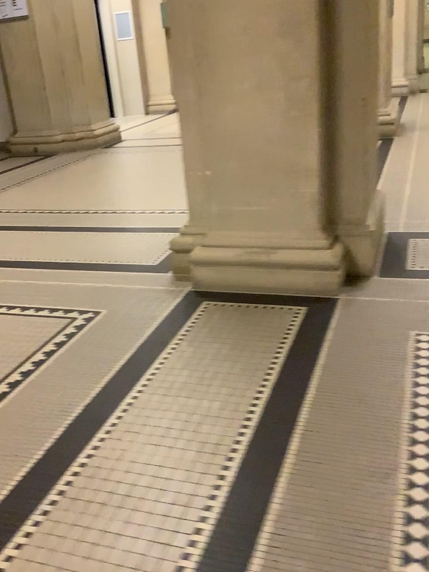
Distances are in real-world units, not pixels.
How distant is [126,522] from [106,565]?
14 cm

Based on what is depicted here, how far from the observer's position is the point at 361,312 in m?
2.58

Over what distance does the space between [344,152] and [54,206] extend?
2755 mm

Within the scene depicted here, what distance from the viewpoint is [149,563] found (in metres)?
1.42

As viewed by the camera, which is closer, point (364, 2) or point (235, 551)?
point (235, 551)

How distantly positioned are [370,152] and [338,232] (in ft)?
1.29

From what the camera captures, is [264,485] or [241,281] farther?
[241,281]

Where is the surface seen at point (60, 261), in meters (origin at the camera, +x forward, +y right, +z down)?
(3.54, -0.90, -0.14)

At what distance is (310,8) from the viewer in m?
2.49

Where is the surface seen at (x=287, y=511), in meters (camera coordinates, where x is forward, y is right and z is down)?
(1.54, 0.18, 0.56)

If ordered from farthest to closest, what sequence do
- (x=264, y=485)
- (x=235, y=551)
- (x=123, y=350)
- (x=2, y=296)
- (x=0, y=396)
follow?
(x=2, y=296), (x=123, y=350), (x=0, y=396), (x=264, y=485), (x=235, y=551)

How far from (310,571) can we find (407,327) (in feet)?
4.24

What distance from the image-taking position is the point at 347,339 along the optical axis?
2.38 m

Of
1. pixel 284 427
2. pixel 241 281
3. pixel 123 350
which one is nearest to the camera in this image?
pixel 284 427

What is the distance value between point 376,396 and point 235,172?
1261 millimetres

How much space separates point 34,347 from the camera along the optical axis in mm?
2522

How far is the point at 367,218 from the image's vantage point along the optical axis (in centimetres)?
295

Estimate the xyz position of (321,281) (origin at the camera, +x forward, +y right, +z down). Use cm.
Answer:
(278, 48, -2)

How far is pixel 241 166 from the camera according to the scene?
2.78 metres

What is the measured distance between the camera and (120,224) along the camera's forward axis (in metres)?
4.16

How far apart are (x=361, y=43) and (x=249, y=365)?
1.43 meters

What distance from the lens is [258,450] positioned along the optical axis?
1.78m

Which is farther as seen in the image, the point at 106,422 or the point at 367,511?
the point at 106,422
